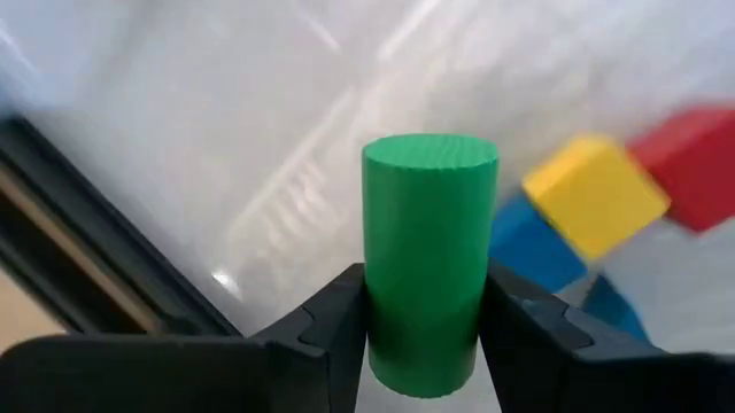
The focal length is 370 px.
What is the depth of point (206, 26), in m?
0.165
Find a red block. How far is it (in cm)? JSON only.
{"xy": [698, 163], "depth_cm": 11.2}
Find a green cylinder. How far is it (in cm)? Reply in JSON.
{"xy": [428, 270], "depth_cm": 7.6}
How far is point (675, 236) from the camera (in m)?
0.146
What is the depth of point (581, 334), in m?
0.060
